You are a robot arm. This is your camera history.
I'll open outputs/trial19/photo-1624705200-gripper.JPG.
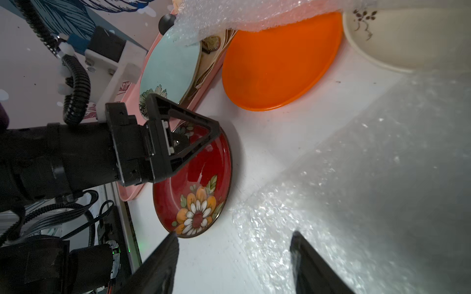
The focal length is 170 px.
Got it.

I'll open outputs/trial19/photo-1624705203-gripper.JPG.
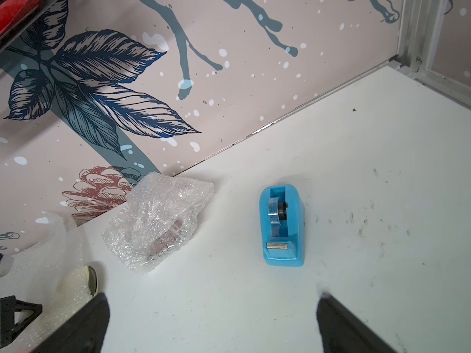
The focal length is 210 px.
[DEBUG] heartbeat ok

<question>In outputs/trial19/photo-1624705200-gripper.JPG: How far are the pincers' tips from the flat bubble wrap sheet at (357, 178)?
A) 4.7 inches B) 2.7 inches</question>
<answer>A)</answer>
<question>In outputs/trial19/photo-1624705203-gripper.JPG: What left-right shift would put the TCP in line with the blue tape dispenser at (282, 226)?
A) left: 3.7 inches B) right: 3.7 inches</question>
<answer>B)</answer>
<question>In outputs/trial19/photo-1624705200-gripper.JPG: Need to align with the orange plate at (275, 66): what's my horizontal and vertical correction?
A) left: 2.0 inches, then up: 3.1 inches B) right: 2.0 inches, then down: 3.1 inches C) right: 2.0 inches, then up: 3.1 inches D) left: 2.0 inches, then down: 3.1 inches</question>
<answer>C)</answer>
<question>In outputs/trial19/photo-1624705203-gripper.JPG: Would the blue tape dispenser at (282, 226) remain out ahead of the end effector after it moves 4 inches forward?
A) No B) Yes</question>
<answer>B)</answer>
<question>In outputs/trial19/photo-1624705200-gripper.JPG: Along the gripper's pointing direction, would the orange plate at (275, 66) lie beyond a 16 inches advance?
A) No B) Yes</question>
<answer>A)</answer>
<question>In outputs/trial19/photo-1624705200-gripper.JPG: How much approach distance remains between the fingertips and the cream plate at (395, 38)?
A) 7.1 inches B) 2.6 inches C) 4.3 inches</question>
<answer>C)</answer>
